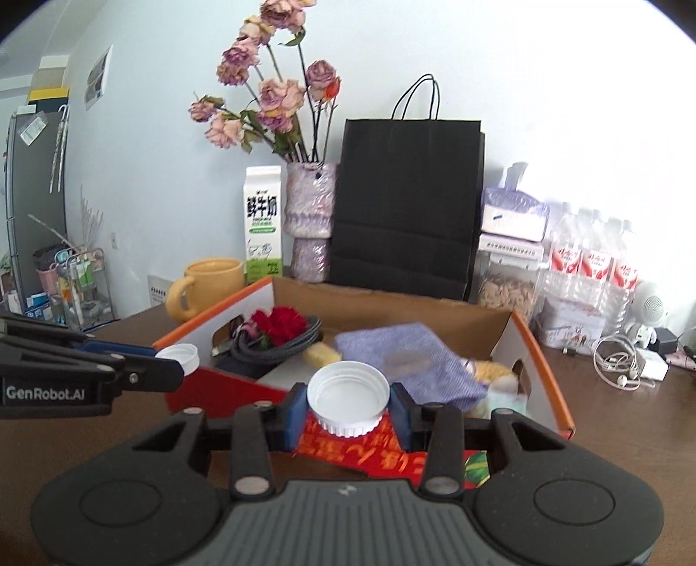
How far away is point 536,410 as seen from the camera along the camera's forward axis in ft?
0.734

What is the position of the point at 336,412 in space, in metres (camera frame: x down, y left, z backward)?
(0.041, 0.005, -0.133)

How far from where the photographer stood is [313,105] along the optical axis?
18.88 inches

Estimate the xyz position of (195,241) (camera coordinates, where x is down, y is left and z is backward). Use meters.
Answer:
(-0.240, 0.507, -0.971)

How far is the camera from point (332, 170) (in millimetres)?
563

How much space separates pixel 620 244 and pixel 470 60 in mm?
444

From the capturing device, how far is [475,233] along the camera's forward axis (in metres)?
0.475

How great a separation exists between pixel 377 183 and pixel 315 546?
0.558 metres

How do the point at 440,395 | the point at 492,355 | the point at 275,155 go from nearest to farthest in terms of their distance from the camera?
the point at 440,395
the point at 492,355
the point at 275,155

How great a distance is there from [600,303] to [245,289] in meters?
0.578

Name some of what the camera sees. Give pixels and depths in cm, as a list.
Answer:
- wider white cap (348, 399): 13.8 cm
- jar (507, 292): 46.7 cm

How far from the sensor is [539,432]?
7.2 cm

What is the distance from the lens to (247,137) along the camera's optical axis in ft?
1.801

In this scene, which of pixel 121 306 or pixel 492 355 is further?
pixel 121 306

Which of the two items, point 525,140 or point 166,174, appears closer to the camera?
point 525,140

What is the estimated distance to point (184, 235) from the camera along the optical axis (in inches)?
39.18

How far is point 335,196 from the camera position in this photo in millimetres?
586

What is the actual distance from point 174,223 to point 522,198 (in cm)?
108.1
